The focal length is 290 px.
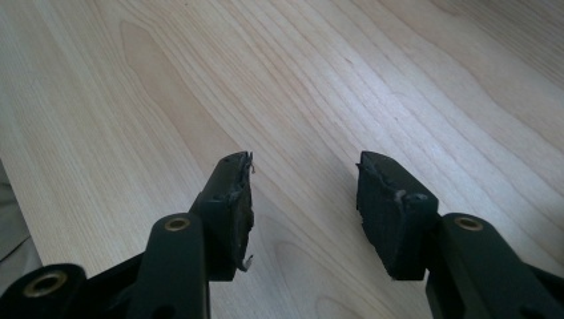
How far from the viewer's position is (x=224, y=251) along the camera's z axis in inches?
3.00

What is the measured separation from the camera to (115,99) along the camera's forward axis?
0.18 metres

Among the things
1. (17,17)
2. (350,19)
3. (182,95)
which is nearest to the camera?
(350,19)

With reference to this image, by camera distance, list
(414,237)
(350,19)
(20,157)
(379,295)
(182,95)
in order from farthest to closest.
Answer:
(20,157)
(182,95)
(350,19)
(379,295)
(414,237)

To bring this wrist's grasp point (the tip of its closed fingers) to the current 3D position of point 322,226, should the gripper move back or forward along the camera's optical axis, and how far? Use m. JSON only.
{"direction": "forward", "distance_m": 0.018}

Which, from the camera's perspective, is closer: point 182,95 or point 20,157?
point 182,95

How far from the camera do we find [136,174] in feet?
0.54

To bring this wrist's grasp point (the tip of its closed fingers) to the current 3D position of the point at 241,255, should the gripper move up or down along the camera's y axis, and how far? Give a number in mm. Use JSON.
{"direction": "down", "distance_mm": 22}

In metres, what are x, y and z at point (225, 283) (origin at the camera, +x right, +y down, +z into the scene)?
(-0.027, 0.060, 0.138)

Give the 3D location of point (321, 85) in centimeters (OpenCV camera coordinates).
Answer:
(1.9, -3.6, 14.2)

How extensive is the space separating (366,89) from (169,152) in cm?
10.9

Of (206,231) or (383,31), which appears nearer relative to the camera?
(206,231)

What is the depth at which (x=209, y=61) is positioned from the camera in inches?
6.44

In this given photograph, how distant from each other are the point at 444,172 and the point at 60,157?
220 millimetres

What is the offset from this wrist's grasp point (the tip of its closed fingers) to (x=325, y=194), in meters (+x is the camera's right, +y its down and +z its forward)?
(0.011, 0.010, 0.020)

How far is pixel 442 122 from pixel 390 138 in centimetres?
2.2

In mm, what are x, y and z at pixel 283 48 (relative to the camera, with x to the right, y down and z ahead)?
(1, -58, 151)

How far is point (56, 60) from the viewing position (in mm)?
201

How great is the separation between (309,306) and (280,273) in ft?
0.06

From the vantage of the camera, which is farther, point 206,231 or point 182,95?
point 182,95

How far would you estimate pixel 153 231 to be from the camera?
0.220ft

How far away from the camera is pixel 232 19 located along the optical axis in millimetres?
164

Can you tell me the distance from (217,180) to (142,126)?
109 mm

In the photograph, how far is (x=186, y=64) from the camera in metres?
0.17

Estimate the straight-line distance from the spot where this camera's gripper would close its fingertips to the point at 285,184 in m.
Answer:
0.03

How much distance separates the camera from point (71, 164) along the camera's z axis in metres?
0.18

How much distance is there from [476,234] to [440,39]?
0.10m
